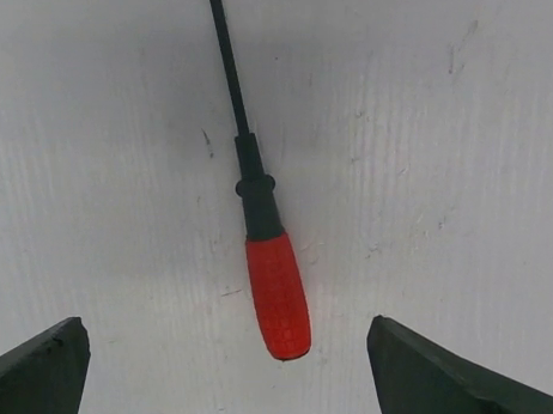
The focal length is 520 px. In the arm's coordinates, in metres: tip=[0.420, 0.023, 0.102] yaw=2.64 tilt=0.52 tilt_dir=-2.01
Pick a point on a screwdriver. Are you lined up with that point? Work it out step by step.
Screwdriver: pixel (273, 272)
Going straight down, the gripper lands at: (238, 233)
Offset right in the picture ~ 0.014 m
Offset up in the picture ~ -0.012 m
Picture right, in the arm's axes = (cos(yaw), sin(yaw)) = (cos(2.64), sin(2.64)) = (-0.877, 0.481)
Picture up, in the arm's axes = (-sin(yaw), cos(yaw)) = (-0.481, -0.877)
Move = offset right * picture right + offset up * picture up = 0.014 * (-0.877, 0.481) + (-0.012) * (-0.481, -0.877) = (-0.007, 0.017) m
Target = tip + move = (0.420, 0.023) + (-0.007, 0.017) = (0.413, 0.040) m
Length of the move = sqrt((-0.007)**2 + 0.017**2) = 0.018 m
Lined up (within 0.02 m)? 0.018 < 0.02, so yes
